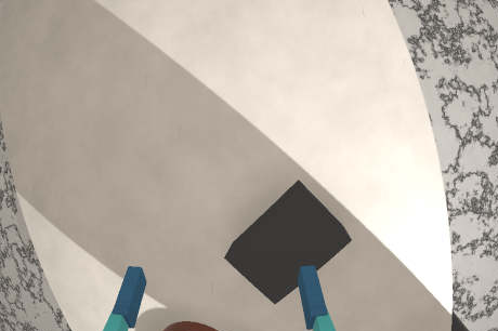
**Question:** Measure the gap from the fingertips to the box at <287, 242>. I need it in cm. Tell me briefly.
**Answer:** Around 12.5 centimeters to the box.

**Question:** What left-right shift would put the TCP in line with the spot at <115, 256> (cm)? Tell me briefly.
**Answer:** For the spot at <115, 256>: 14.2 centimeters left.

**Question:** Does the TCP fall short of the spot at <381, 243> after 7 centimeters along its heading?
**Answer:** Yep.

